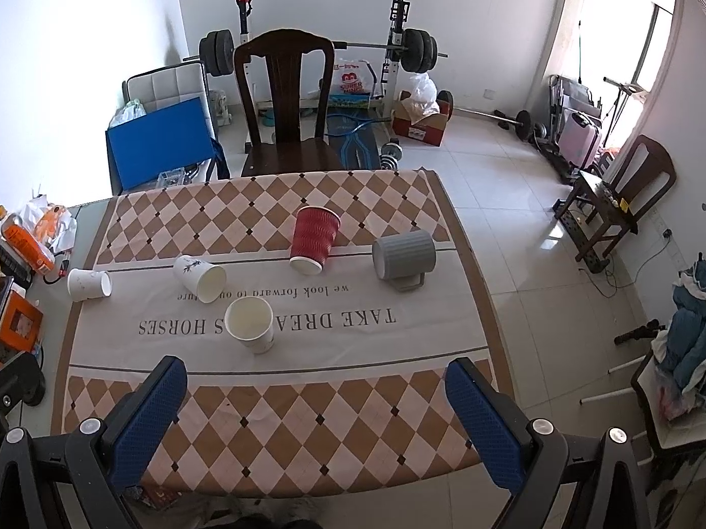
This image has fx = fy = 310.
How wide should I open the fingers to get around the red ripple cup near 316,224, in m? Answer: 0.078 m
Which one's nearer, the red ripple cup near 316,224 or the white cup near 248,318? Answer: The white cup, it seems.
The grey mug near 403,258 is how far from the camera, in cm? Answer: Roughly 55.4 cm from the viewpoint.
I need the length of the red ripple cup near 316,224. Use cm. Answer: I'd put the red ripple cup near 316,224 at 13.4 cm.
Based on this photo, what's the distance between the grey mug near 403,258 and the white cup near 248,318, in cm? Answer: Somewhere around 29.3 cm.
